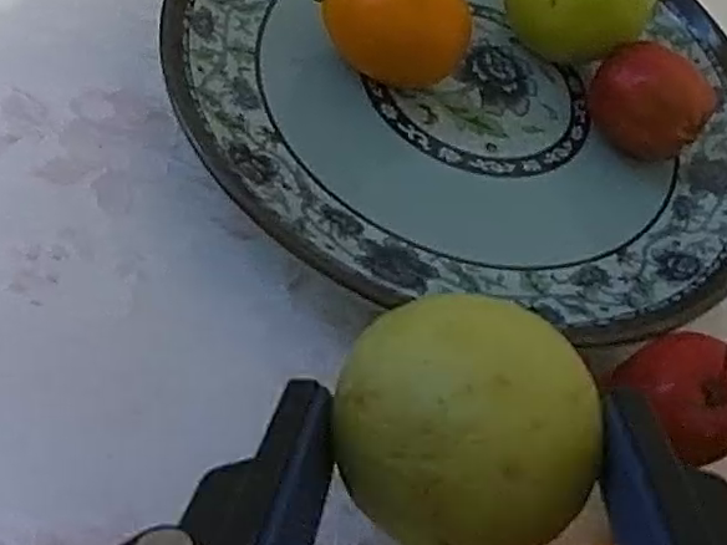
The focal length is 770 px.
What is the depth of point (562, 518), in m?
0.106
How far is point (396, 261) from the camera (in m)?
0.164
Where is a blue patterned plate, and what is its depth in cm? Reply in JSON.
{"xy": [479, 184], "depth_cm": 19.0}
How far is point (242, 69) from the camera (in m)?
0.184
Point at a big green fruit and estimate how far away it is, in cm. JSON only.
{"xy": [466, 414], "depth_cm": 10.0}
